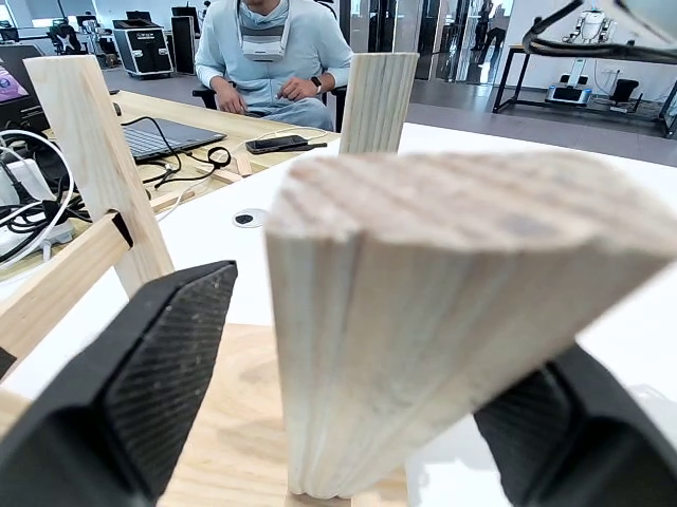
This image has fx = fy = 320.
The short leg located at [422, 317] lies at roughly 0.05m from the camera.
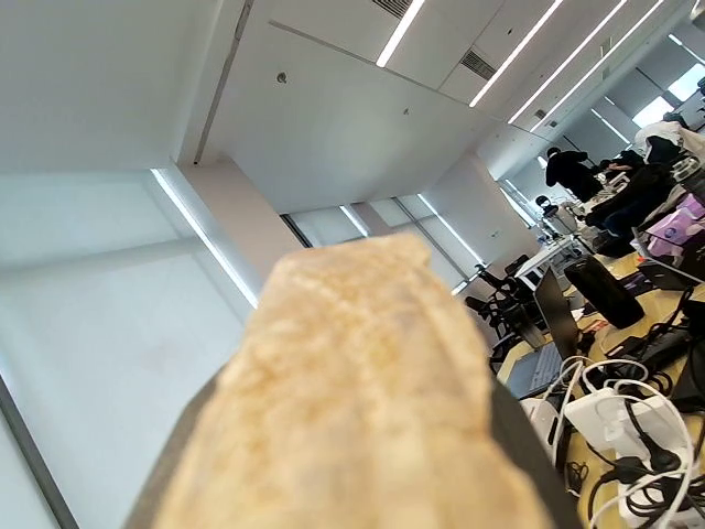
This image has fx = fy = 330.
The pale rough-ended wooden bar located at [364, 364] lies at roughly 0.07m from the camera.
